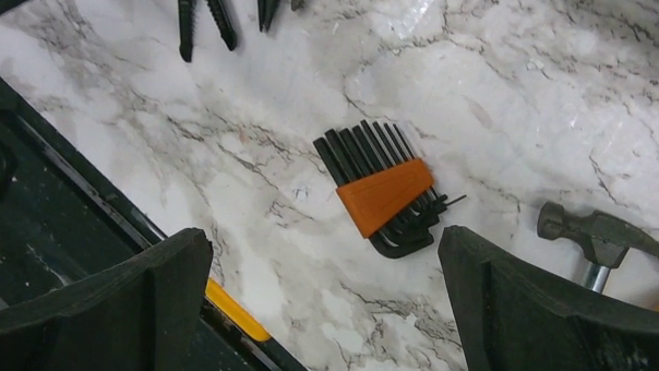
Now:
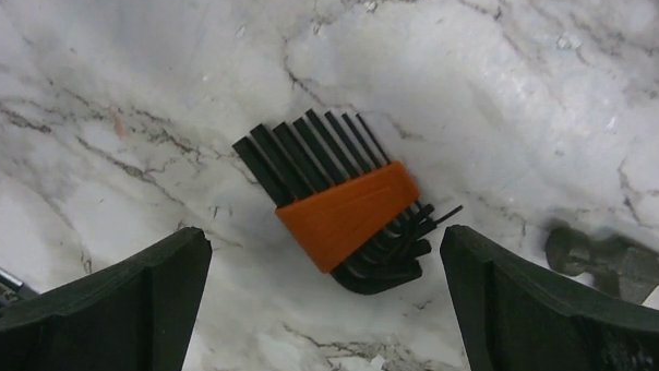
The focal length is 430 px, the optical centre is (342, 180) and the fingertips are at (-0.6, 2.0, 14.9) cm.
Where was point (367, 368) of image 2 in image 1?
[403, 324]
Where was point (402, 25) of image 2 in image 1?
[417, 62]
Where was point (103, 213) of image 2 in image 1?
[227, 194]
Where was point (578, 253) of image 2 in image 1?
[552, 217]
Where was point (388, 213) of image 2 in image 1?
[411, 194]
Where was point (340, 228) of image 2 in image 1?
[378, 200]
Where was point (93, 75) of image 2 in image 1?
[230, 104]
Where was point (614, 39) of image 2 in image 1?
[569, 61]
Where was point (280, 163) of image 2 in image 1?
[342, 156]
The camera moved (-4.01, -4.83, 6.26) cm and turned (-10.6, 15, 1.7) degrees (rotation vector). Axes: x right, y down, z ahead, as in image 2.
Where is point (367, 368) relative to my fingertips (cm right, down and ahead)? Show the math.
In image 1: (403, 324)
Lens distortion: small
Corrected for the turn = (403, 324) rotated by (10.6, -15, -1.7) degrees = (292, 239)
Disparity in y = 239 - 368 = -129 px
Pixels from centre = 239 - 180 = 59 px
Depth = (focal length × move down - pixels from centre × move ahead) / disparity = (430 × (-4.83) - 59 × 6.26) / (-129) = (-2076.9 - 369.34) / (-129) = -2446.24 / (-129) = 19.0 cm
Right of the camera = (x - centre x) × depth / focal length = (367 - 342) × 19.0 / 430 = 1.1 cm
Down from the camera = (y - centre y) × depth / focal length = (368 - 180) × 19.0 / 430 = 8.3 cm
Offset = (right, down, depth) - fingertips = (1.1, 8.3, 19.0) - (-0.6, 2.0, 14.9) = (1.7, 6.3, 4.1) cm
Would closing now pinch that exact spot? no
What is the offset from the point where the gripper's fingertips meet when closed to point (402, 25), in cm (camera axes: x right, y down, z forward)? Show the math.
In image 1: (417, 62)
Lens distortion: small
Corrected for the turn = (417, 62) rotated by (10.6, -15, -1.7) degrees = (300, -28)
Disparity in x = 300 - 402 = -102 px
Pixels from centre = 300 - 342 = -42 px
Depth = (focal length × move right - pixels from centre × move ahead) / disparity = (430 × (-4.01) - (-42) × 6.26) / (-102) = (-1724.3 - (-262.92)) / (-102) = -1461.38 / (-102) = 14.3 cm
Right of the camera = (x - centre x) × depth / focal length = (402 - 342) × 14.3 / 430 = 2.0 cm
Down from the camera = (y - centre y) × depth / focal length = (25 - 180) × 14.3 / 430 = -5.2 cm
Offset = (right, down, depth) - fingertips = (2.0, -5.2, 14.3) - (-0.6, 2.0, 14.9) = (2.6, -7.2, -0.6) cm
Would closing now pinch that exact spot? no
